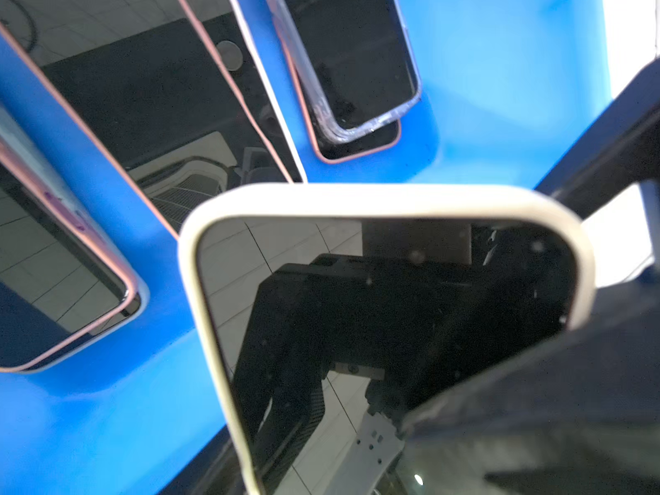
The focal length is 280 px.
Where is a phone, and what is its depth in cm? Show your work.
Position in the image: (343, 36)
Edges: (298, 72), (407, 37)
Size in the image = √((407 - 298)² + (72 - 37)²) = 114 px
Actual size ≈ 7.5 cm
Distance = focal length × actual size / size in the image = 280 × 7.5 / 114 = 18.4 cm
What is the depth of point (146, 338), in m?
0.184
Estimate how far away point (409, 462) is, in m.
0.061
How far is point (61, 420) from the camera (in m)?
0.170
